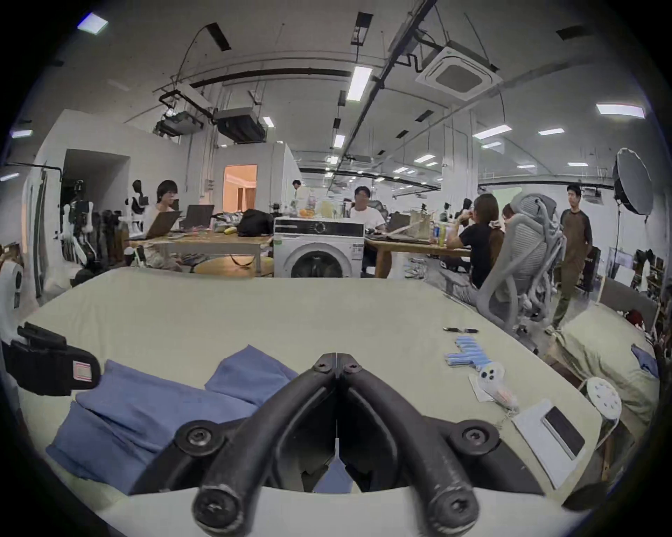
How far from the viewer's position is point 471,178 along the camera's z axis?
5065 millimetres

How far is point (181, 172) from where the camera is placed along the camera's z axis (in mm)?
4216

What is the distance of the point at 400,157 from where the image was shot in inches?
291.84

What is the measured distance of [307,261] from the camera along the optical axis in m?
1.299

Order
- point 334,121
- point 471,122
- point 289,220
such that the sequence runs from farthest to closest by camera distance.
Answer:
1. point 334,121
2. point 471,122
3. point 289,220

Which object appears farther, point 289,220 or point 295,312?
point 289,220

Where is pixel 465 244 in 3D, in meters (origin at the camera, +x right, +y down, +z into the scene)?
(0.856, -0.162, 1.131)

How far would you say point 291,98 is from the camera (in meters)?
5.052

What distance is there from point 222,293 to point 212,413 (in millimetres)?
563

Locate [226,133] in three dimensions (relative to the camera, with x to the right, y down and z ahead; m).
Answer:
(-2.970, -3.685, 4.057)

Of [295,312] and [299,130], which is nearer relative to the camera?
[295,312]

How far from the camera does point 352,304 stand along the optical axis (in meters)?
0.713

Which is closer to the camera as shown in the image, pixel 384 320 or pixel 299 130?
pixel 384 320

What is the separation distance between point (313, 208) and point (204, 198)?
535.9 cm

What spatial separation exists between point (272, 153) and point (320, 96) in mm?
2762

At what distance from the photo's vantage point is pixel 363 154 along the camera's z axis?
761.4 cm

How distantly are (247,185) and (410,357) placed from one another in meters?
6.803

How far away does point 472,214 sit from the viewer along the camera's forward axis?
112.9cm

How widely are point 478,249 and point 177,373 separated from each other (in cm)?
145.1

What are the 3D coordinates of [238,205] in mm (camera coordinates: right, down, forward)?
(-3282, -2133, 6020)

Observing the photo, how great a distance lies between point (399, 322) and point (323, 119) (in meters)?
8.485

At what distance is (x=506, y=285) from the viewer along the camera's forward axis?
751 millimetres

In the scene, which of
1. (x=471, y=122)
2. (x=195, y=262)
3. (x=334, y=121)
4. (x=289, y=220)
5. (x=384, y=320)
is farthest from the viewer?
(x=334, y=121)
